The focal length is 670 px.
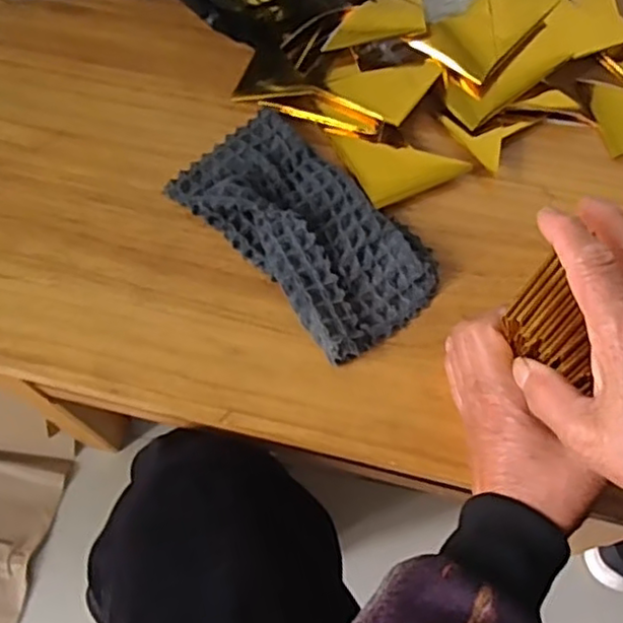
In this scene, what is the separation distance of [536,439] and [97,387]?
0.260 meters

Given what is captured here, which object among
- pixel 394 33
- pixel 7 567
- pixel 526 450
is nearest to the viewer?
pixel 526 450

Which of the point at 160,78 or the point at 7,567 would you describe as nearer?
the point at 160,78

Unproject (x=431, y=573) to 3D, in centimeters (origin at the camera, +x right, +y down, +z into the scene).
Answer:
(5.5, 11.8, 30.2)

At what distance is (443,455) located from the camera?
391 millimetres

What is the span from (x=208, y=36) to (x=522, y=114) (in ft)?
0.822

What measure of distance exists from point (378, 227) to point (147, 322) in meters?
0.161

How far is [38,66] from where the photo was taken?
1.760 feet

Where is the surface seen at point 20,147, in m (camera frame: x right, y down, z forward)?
(-0.208, -0.118, 0.503)

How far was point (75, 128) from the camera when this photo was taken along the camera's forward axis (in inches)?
20.16

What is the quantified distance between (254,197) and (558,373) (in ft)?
0.762

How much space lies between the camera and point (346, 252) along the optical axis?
1.444 ft

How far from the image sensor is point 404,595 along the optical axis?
29.9 cm

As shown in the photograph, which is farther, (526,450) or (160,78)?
(160,78)

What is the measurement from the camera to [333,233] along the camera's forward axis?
17.53 inches

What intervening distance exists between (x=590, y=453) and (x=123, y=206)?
13.49 inches

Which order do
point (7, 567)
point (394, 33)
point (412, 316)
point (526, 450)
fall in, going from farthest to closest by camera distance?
1. point (7, 567)
2. point (394, 33)
3. point (412, 316)
4. point (526, 450)

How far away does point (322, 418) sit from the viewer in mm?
408

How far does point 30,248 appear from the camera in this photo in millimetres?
469

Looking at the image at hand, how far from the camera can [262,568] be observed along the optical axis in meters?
0.393

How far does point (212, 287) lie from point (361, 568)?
45.4 centimetres

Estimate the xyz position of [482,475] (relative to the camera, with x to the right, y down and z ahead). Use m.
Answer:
(0.089, 0.085, 0.344)

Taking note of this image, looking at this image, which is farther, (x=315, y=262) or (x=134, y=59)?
(x=134, y=59)
